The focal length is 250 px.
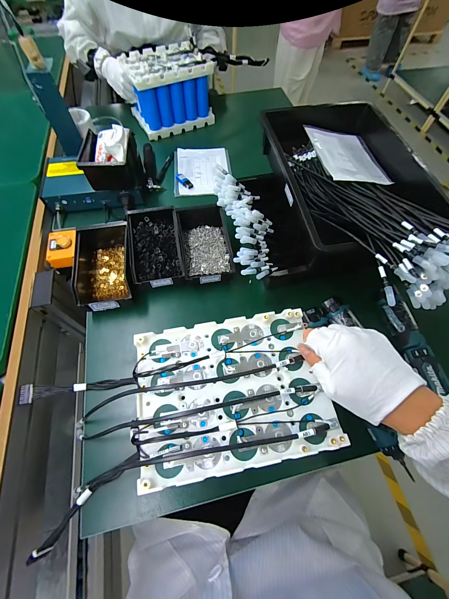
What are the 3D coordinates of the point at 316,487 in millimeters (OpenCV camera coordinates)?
(165, 335, 448)

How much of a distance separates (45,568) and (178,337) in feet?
2.381

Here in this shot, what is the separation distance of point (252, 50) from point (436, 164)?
169.2 centimetres

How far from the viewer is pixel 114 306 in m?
0.497

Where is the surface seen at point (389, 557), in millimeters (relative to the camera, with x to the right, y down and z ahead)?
(606, 948, 922)

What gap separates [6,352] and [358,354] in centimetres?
55.0

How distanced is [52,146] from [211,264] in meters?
0.599

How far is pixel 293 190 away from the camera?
472 millimetres

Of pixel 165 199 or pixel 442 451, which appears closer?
pixel 442 451

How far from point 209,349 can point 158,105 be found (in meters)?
0.780

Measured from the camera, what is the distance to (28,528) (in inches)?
15.04

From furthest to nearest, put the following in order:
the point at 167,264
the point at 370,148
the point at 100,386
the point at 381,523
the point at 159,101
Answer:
1. the point at 381,523
2. the point at 159,101
3. the point at 370,148
4. the point at 167,264
5. the point at 100,386

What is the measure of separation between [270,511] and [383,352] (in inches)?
13.70

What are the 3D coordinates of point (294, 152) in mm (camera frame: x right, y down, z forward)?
(173, -366, 623)

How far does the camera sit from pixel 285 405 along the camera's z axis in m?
0.309

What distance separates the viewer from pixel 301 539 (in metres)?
0.347

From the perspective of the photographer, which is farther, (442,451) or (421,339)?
(421,339)

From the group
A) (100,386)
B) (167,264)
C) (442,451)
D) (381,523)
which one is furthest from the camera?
(381,523)

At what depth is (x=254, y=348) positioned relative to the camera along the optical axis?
0.339 metres

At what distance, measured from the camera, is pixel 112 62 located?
2.529ft

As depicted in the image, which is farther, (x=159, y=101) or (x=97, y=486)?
(x=159, y=101)

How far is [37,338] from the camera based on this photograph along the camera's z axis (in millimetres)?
487

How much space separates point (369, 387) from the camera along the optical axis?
0.267m
